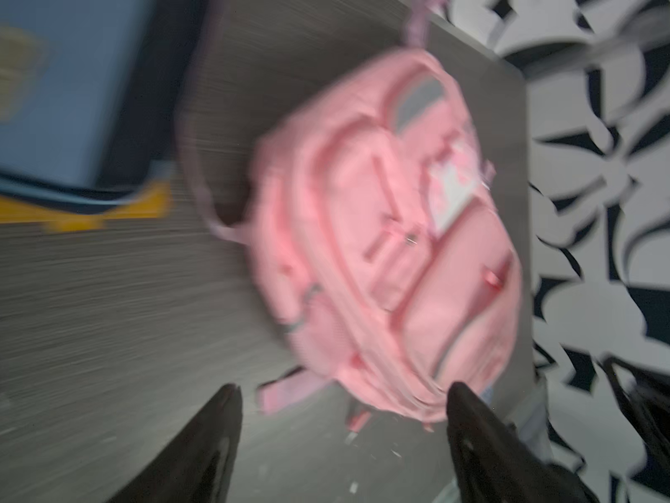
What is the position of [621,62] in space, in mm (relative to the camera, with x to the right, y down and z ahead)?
(606, -374, 570)

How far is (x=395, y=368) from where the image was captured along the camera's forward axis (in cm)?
28.1

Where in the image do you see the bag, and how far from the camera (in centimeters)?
[386, 244], 26.9 centimeters

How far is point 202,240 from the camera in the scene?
24.1cm

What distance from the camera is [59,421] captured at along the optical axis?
19.3cm

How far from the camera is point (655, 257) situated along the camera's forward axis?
56.3 cm

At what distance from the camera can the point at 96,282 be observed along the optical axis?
20.1 centimetres

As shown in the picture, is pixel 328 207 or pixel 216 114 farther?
pixel 216 114

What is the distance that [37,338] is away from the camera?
185 mm

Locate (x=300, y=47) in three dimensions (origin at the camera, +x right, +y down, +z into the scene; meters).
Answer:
(-0.037, -0.201, 0.291)

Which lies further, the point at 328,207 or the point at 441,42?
the point at 441,42

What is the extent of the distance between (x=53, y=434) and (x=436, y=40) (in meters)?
0.611

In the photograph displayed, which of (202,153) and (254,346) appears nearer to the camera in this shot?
(202,153)

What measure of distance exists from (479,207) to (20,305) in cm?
44.1

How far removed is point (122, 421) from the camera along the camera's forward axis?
21.3cm

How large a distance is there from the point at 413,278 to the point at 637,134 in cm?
65.5

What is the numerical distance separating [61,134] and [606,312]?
918 millimetres

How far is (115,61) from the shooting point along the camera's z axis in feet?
0.496
